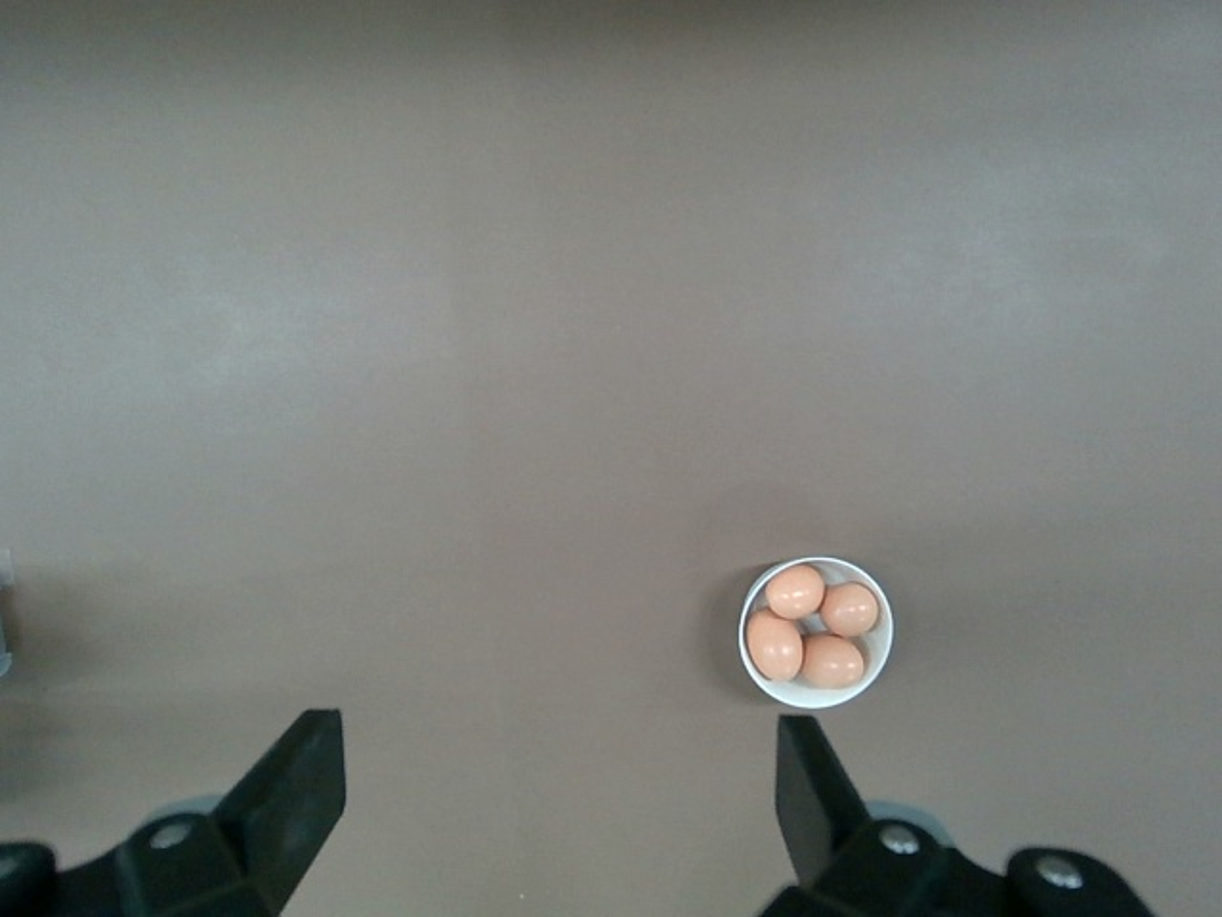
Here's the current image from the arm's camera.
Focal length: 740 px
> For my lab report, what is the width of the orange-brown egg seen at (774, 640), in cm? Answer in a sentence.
Edge to edge, the orange-brown egg seen at (774, 640) spans 4.0 cm.
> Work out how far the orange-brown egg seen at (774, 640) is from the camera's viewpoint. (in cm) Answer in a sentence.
Relative to the camera, the orange-brown egg seen at (774, 640) sits at a depth of 55.8 cm.
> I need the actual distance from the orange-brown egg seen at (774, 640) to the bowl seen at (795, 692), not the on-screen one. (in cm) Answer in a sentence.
The actual distance between the orange-brown egg seen at (774, 640) and the bowl seen at (795, 692) is close to 4.5 cm.
